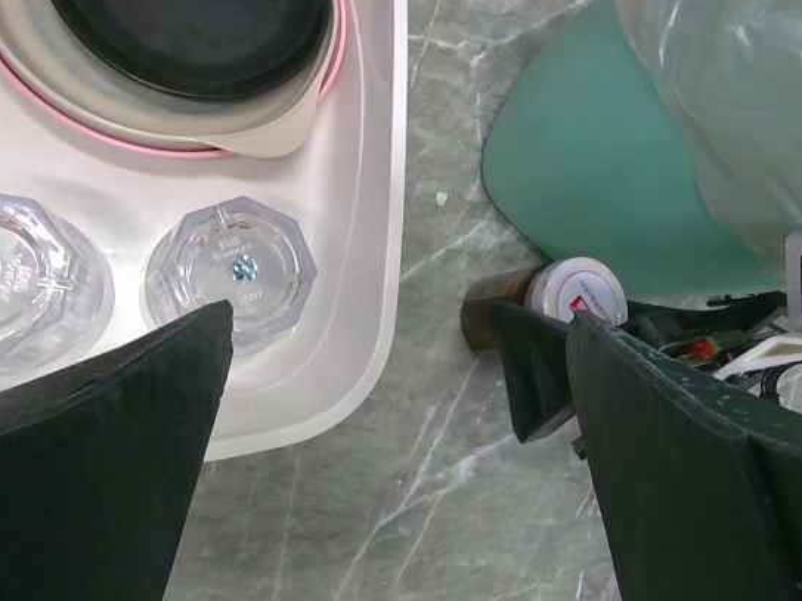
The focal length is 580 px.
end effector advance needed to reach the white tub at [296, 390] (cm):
5.5
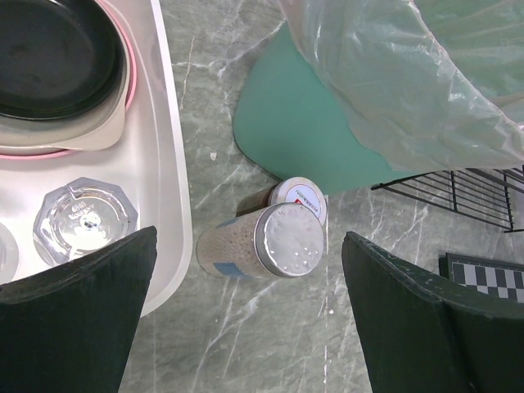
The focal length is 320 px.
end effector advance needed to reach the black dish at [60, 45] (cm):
21.5
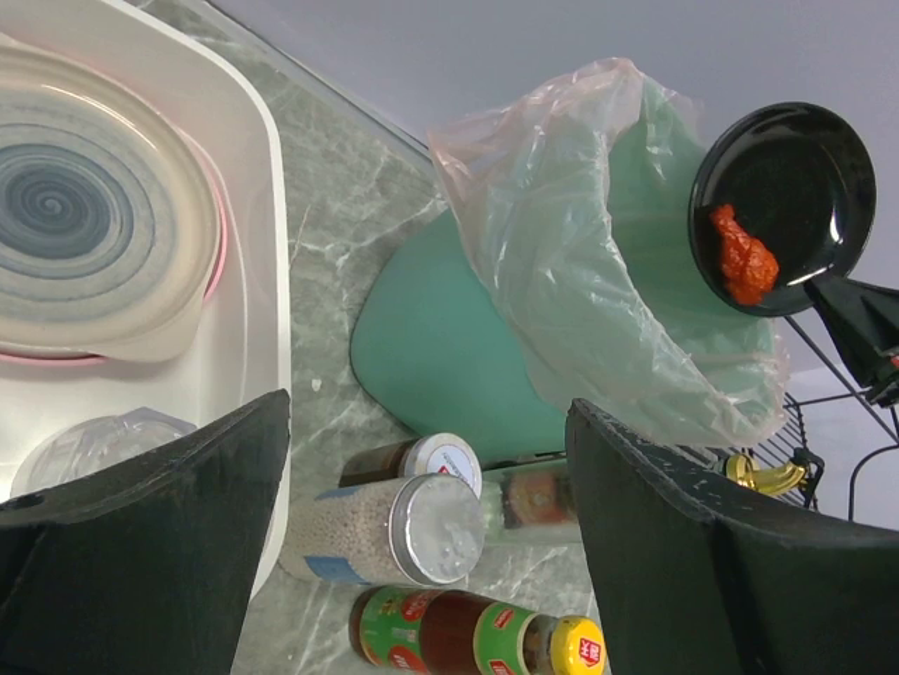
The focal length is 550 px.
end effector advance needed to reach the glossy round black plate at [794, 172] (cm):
27.1
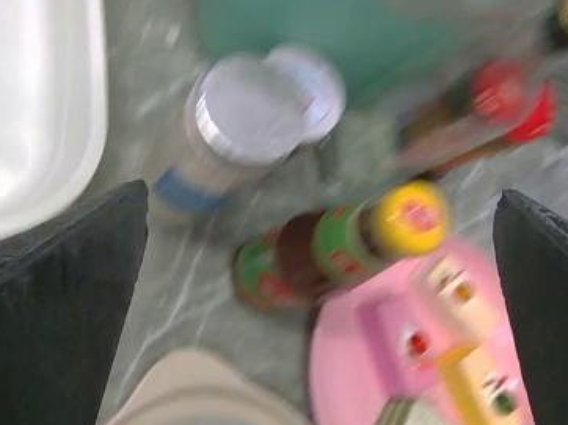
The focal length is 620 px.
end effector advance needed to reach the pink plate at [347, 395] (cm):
4.2
